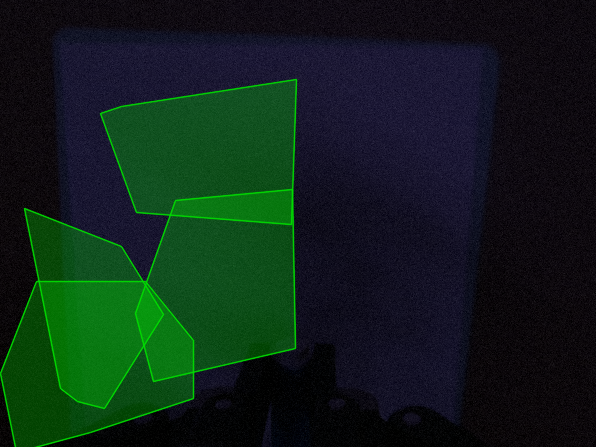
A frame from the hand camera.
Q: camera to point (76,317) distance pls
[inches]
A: 10.2
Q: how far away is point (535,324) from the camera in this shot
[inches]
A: 9.2
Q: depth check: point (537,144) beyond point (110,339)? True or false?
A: false
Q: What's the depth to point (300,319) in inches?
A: 9.6
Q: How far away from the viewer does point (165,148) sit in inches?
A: 9.3
